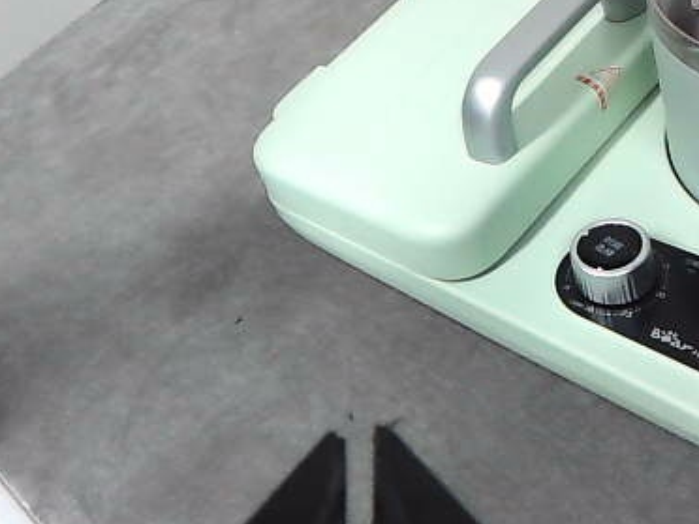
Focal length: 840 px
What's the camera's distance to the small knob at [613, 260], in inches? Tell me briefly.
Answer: The small knob at [613, 260] is at a depth of 13.9in.
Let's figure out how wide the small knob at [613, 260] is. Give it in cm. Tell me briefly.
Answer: The small knob at [613, 260] is approximately 3.2cm in width.
